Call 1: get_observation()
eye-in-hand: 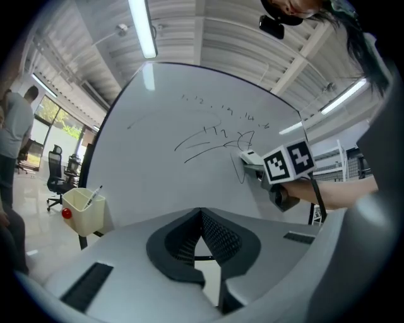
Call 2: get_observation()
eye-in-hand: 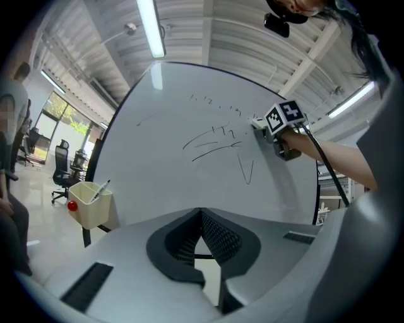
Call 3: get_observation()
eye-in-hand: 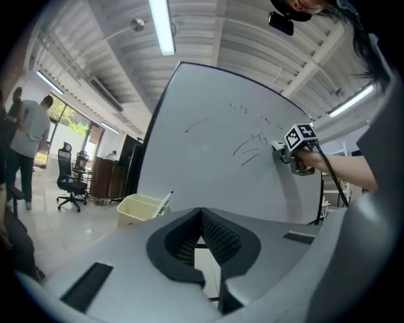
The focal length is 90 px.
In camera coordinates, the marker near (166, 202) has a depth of twenty-three centimetres.
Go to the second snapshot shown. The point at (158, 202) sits twenty-six centimetres from the camera.
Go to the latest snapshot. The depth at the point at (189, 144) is thirty-three centimetres.
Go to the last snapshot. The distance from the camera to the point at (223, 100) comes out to forty centimetres.
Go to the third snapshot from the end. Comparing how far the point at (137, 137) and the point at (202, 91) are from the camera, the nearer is the point at (137, 137).
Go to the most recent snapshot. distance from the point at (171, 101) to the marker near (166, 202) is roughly thirty-nine centimetres
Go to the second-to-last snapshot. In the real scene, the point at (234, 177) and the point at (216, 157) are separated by nine centimetres, point to point.
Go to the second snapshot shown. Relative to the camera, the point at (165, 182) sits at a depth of twenty-seven centimetres.
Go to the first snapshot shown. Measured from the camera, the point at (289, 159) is thirteen centimetres away.
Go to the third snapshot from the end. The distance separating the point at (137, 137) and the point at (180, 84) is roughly thirty-two centimetres.
